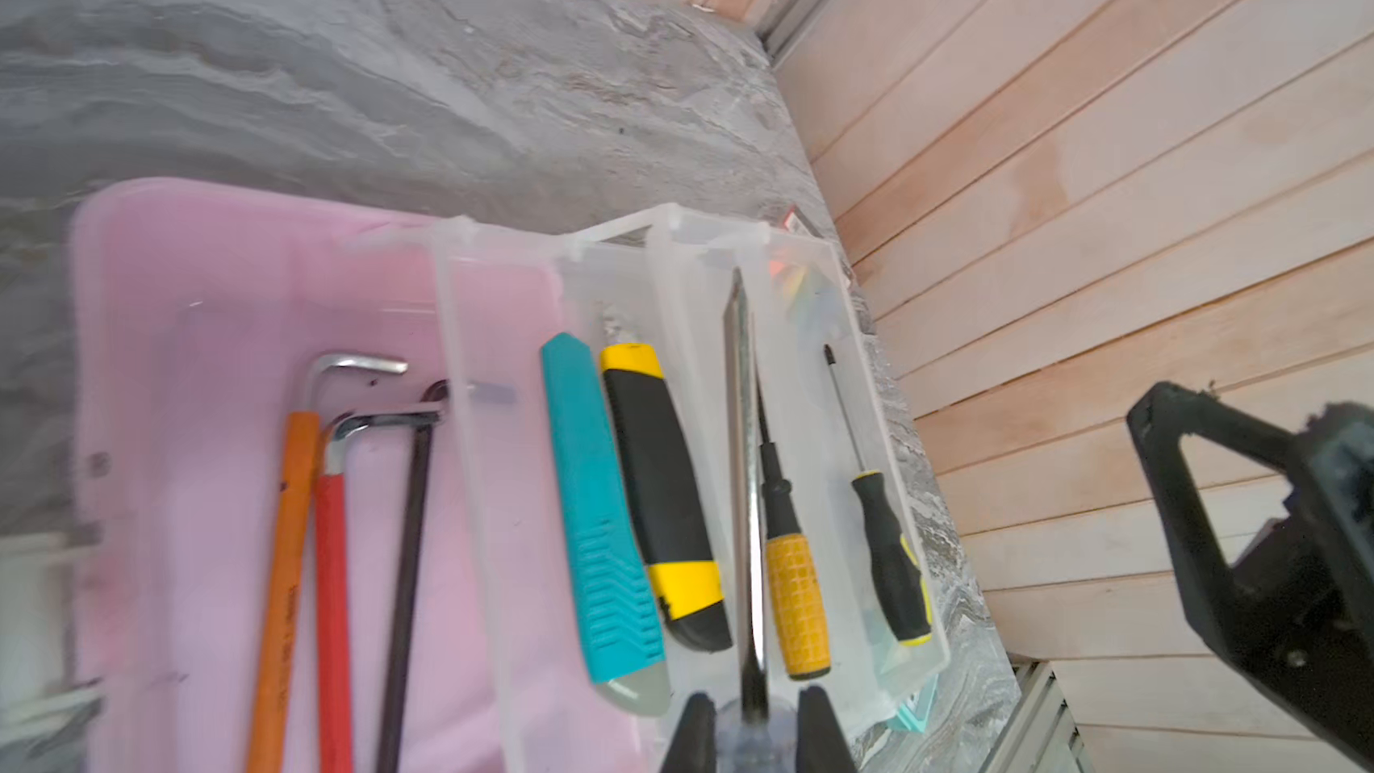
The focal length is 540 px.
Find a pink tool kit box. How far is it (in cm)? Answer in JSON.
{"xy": [206, 290], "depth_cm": 23.3}
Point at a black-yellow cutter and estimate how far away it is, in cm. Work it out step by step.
Position in the image: (658, 482)
Opposite edges: (629, 507), (697, 490)
Apparent size = √((697 − 629)² + (507 − 490)²) = 70 px
Real size ≈ 3.2 cm
Distance = focal length × real size / apparent size = 540 × 3.2 / 70 = 24.7 cm
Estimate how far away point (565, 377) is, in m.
0.245
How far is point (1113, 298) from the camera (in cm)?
48.8
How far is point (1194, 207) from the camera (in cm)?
43.8
